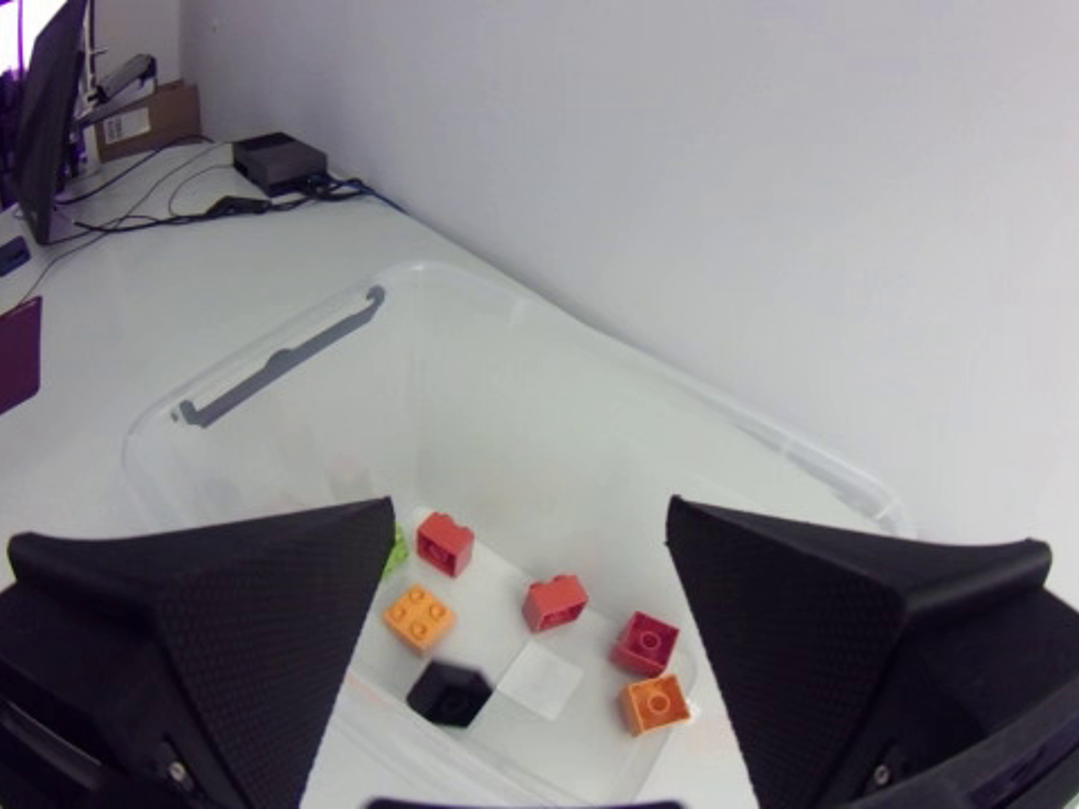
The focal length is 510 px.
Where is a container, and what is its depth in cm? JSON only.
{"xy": [623, 369], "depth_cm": 22.8}
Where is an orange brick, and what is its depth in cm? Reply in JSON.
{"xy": [421, 612], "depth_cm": 26.8}
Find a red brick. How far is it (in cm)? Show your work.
Location: (439, 542)
Edge pixels: (416, 525), (469, 560)
Span in pixels = sqrt((469 - 416)**2 + (560 - 525)**2) = 64 px
Physical span ~ 3.9 cm
Distance from the camera = focal length * physical span / span in pixels = 510 * 3.9 / 64 = 31.1 cm
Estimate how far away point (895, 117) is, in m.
0.27
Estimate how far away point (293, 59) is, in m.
0.83
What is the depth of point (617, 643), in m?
0.28
